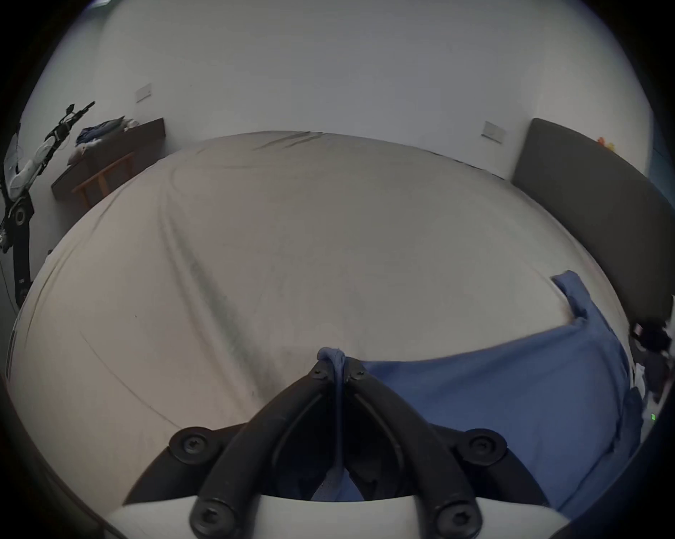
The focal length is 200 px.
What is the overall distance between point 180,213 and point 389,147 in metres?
0.84

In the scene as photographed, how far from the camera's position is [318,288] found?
20.2cm

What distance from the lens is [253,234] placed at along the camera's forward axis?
25.6 cm

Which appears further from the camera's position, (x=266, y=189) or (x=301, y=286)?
(x=266, y=189)

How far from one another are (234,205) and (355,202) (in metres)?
0.21

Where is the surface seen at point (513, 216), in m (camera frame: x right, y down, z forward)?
(0.518, -0.158, 0.440)

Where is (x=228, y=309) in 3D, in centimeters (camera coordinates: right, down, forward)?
(-10.3, 3.7, 17.3)

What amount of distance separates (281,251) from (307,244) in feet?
0.11

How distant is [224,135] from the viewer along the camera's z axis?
870 mm

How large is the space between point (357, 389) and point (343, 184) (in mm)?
393

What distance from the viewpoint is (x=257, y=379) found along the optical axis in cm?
13.3

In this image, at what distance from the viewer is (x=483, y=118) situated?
72.7 centimetres

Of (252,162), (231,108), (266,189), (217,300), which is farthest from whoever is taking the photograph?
(231,108)

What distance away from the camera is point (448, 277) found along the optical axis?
0.755ft

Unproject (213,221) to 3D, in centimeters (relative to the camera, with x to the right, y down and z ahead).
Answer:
(-19.3, -7.5, 27.4)

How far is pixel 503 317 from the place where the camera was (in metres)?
0.19

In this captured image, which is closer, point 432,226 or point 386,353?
point 386,353

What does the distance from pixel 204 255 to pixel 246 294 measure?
0.09 meters

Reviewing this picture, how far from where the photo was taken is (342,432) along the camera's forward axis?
8.1 centimetres

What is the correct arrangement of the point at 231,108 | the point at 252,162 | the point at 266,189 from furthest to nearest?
1. the point at 231,108
2. the point at 252,162
3. the point at 266,189

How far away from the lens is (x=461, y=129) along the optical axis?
2.645 ft

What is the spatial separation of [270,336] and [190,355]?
76 mm
